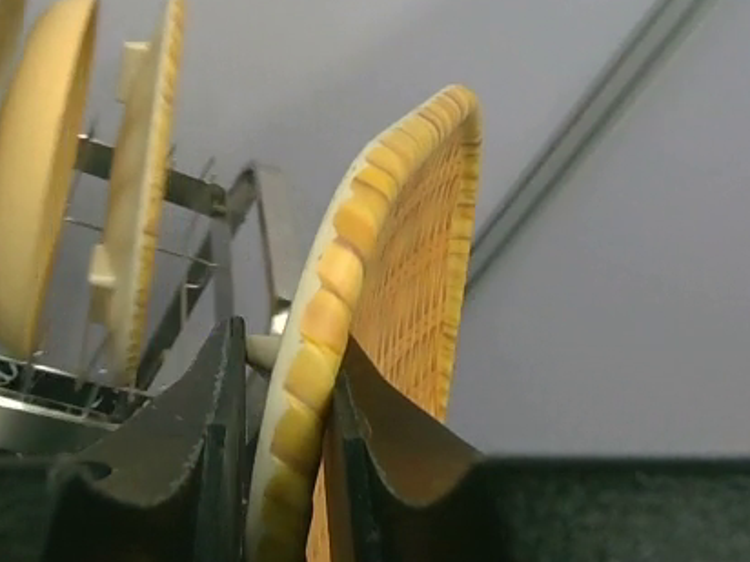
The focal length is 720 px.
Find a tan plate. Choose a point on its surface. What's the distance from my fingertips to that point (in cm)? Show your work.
Where the fingertips would meet: pixel (284, 335), depth ≈ 14.9 cm
Tan plate: pixel (126, 253), depth ≈ 30.5 cm
Forward = object depth - fingertip depth = 30.5 - 14.9 = 15.6 cm
Right of the fingertips ≈ -6.9 cm
Down from the fingertips ≈ -1.5 cm
Straight-line distance = sqrt(forward^2 + right^2 + down^2) = sqrt(15.6^2 + (-6.9)^2 + (-1.5)^2) = 17.1 cm
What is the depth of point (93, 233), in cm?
69.7
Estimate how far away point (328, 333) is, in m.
0.11
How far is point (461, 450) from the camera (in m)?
0.08
